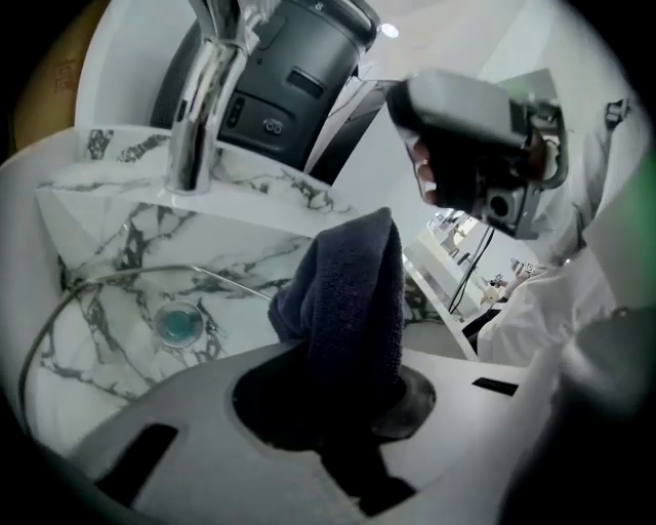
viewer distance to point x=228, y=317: 177 millimetres
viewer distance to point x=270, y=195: 193 millimetres
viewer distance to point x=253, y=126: 328 millimetres
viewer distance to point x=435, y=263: 414 millimetres
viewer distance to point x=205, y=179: 118 millimetres
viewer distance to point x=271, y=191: 191 millimetres
